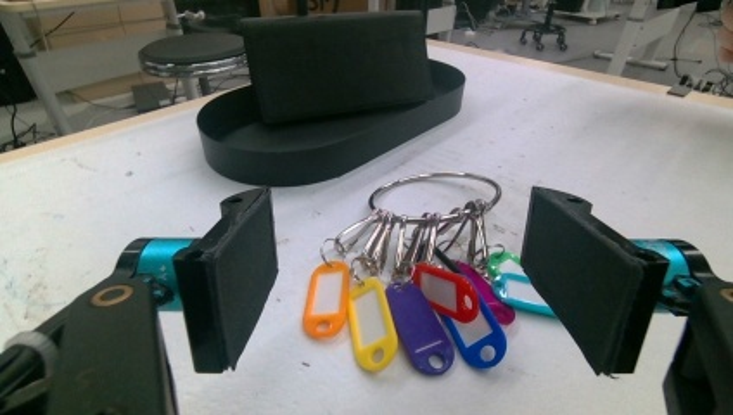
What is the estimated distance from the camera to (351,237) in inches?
9.44

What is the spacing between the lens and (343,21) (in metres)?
0.366

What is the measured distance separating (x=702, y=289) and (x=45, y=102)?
1.867 m

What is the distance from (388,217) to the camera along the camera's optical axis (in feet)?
0.748

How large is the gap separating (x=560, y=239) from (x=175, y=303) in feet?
0.288

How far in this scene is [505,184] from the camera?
11.43 inches

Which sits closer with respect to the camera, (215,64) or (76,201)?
(76,201)

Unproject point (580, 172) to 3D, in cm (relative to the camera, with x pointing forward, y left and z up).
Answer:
(30.7, -17.5, 2.9)

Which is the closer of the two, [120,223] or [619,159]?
[120,223]

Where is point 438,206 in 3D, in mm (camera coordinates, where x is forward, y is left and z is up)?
(266, -51, 1)

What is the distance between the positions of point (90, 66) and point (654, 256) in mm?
1896

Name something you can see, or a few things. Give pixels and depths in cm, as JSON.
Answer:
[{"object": "tags", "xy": [407, 312], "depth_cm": 18.3}]

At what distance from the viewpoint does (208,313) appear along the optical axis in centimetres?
6.9

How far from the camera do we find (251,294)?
0.084m

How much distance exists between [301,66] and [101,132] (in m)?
0.204

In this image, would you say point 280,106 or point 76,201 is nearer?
point 76,201

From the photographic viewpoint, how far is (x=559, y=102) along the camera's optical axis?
16.85 inches

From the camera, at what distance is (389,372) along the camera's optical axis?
6.56 inches
